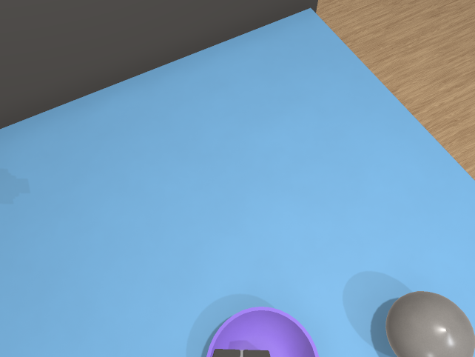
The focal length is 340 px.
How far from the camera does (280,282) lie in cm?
33.5

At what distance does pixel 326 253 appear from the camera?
34.6 centimetres

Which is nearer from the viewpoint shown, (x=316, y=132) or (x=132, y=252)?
(x=132, y=252)

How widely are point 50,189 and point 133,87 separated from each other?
0.541 ft

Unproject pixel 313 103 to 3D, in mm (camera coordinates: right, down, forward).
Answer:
(97, -95, 432)

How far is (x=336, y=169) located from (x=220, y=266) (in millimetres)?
170

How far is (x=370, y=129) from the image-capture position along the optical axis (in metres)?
0.411

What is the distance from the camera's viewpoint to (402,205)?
1.199 feet

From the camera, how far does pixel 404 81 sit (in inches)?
56.02

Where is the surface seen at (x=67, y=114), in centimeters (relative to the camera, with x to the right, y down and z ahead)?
(-21.7, -8.2, 43.9)

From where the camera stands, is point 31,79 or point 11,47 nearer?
point 11,47

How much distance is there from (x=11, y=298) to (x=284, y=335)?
0.266 meters

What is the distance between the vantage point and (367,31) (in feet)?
5.138

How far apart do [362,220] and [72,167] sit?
333mm

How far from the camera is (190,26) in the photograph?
0.441 m

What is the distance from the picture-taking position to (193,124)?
424mm

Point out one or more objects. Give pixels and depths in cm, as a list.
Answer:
- ball (430, 334): 25.3 cm
- bowl (270, 336): 30.9 cm

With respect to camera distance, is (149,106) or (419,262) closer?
(419,262)
